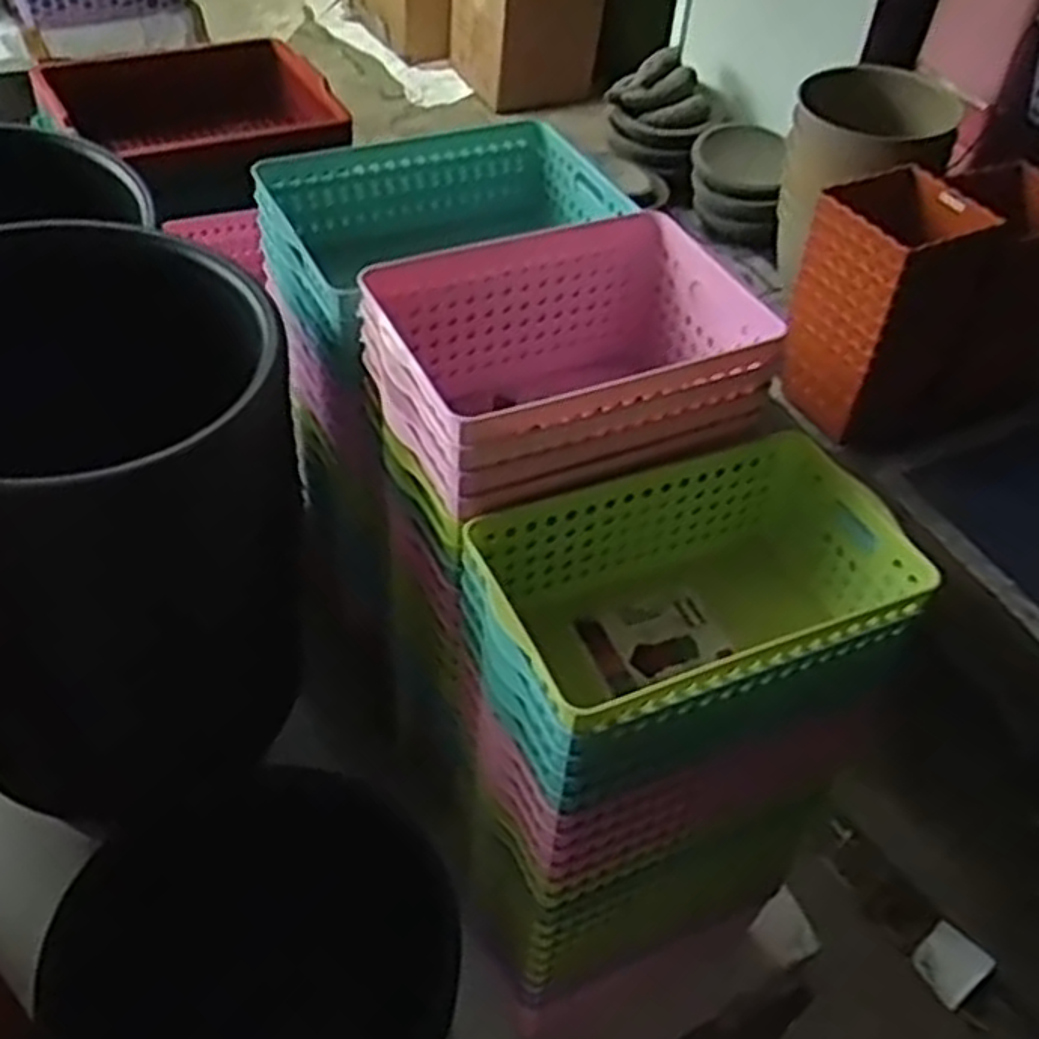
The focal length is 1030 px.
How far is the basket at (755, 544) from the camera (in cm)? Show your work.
Opposite edges: (511, 643), (888, 507)
Physical size ≈ 28.3 cm
Size in the image = √((888 - 511)² + (643 - 507)²) = 401 px
Distance = focal length · physical size / size in the image = 1030 · 28.3 / 401 = 72.7 cm
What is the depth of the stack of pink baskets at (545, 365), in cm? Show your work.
Opposite edges: (386, 424), (766, 306)
Physical size ≈ 29.7 cm
Size in the image = √((766 - 386)² + (424 - 306)²) = 398 px
Distance = focal length · physical size / size in the image = 1030 · 29.7 / 398 = 76.9 cm
